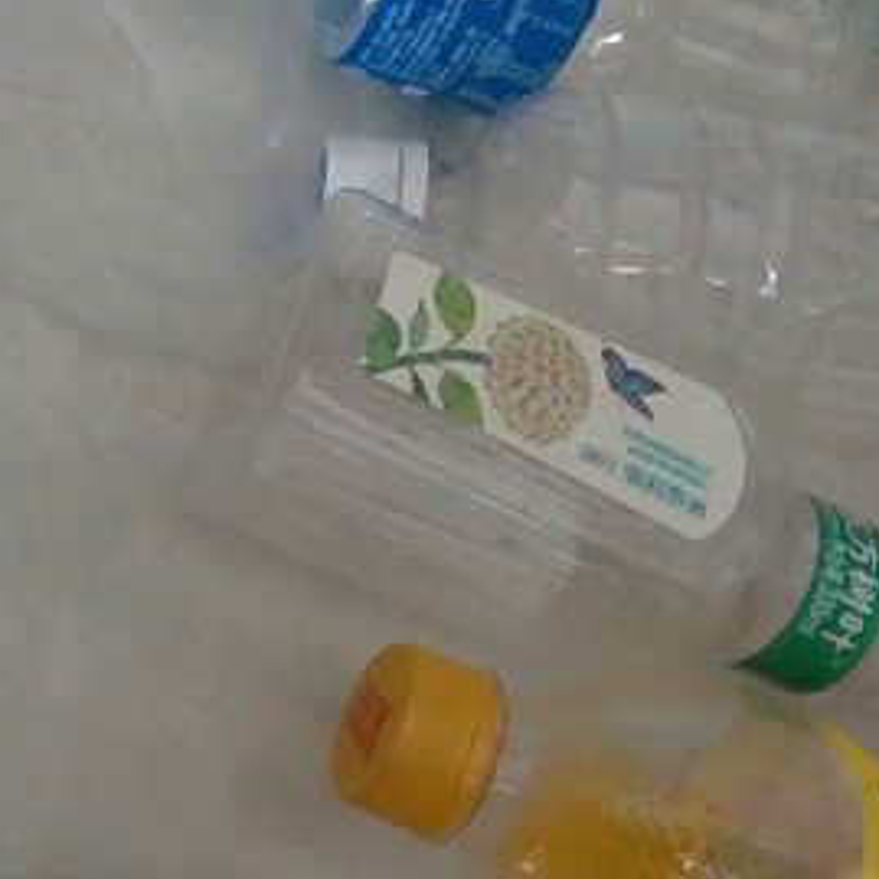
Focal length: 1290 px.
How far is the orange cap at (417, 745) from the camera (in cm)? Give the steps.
Physical span ≈ 2.9 cm
Endpoints: (389, 821), (450, 659)
Span in the image = sqrt((450 - 389)^2 + (821 - 659)^2) = 173 px
Depth = focal length * physical span / span in the image = 1290 * 2.9 / 173 = 21.6 cm
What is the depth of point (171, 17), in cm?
30.1
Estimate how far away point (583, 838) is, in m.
0.234
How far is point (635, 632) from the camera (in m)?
0.241
